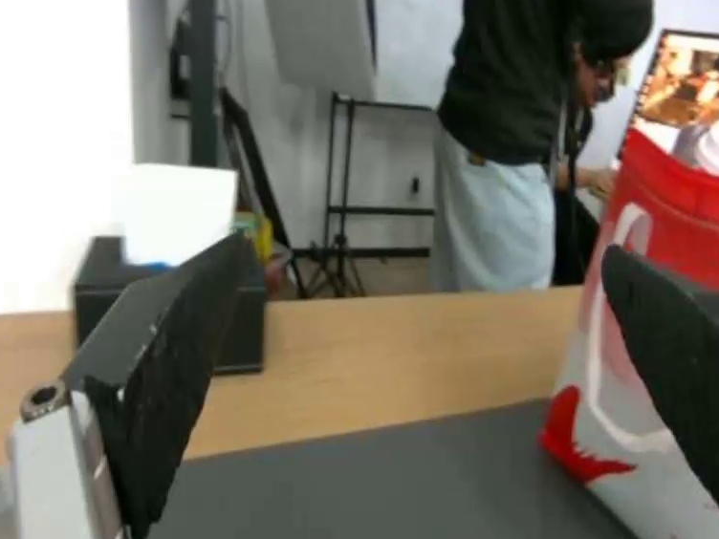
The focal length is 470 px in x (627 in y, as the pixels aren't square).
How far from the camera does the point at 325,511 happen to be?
42.8 cm

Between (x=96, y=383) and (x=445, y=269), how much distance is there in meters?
1.380

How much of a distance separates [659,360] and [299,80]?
2.042 m

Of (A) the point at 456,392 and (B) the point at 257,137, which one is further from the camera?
(B) the point at 257,137

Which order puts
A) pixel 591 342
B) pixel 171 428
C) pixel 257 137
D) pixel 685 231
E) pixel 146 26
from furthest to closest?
pixel 257 137
pixel 146 26
pixel 591 342
pixel 685 231
pixel 171 428

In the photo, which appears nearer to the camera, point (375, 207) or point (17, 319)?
point (17, 319)

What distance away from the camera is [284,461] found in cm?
47.1

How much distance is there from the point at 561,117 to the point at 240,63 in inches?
83.92

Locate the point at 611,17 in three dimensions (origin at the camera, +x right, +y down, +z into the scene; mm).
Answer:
(577, -432, 1023)

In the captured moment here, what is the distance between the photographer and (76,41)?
0.571m

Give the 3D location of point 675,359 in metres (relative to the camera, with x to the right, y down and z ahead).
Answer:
(0.069, 0.015, 0.097)

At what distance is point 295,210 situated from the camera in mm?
3181

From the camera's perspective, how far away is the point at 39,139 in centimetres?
58.7

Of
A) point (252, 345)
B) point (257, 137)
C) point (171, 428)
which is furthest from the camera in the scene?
point (257, 137)

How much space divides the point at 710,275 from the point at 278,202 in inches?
116.54

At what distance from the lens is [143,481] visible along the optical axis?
0.087 meters

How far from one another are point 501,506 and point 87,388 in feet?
1.440

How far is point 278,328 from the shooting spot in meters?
0.673

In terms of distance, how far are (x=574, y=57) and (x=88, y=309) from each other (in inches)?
47.46

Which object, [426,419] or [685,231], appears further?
[426,419]

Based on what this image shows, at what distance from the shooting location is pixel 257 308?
0.559 meters

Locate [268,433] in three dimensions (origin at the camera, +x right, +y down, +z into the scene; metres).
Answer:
(-0.096, 0.130, 0.500)

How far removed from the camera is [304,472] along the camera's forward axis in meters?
0.462
